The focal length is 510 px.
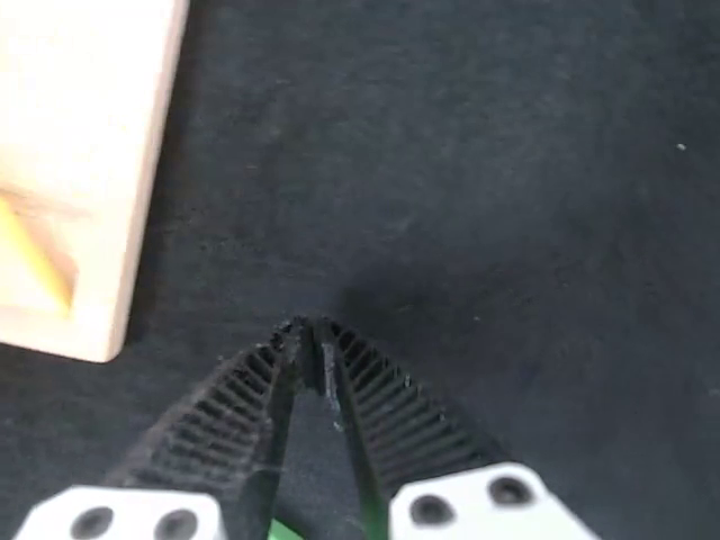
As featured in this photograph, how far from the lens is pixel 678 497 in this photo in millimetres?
145

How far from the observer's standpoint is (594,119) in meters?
0.128

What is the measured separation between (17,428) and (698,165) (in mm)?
193

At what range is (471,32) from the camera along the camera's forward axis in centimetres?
12.4

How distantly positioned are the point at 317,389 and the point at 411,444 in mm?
52

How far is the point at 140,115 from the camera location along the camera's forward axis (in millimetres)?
123

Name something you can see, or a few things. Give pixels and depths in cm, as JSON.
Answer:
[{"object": "tray", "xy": [97, 226], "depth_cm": 12.7}]

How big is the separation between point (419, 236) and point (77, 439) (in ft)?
0.354

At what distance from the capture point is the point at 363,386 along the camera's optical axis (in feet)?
0.340

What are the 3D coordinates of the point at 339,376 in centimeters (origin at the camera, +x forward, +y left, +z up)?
(11.0, 0.3, -2.5)

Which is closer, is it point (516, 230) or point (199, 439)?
point (199, 439)

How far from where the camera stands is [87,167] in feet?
0.416

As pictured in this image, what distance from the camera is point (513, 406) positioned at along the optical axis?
14.0 centimetres

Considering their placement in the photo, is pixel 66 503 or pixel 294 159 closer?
pixel 66 503

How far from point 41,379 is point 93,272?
0.120 ft

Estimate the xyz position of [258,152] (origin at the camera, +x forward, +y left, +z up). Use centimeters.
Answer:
(12.8, 2.4, 2.8)

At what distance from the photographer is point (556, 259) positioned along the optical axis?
13.3 centimetres
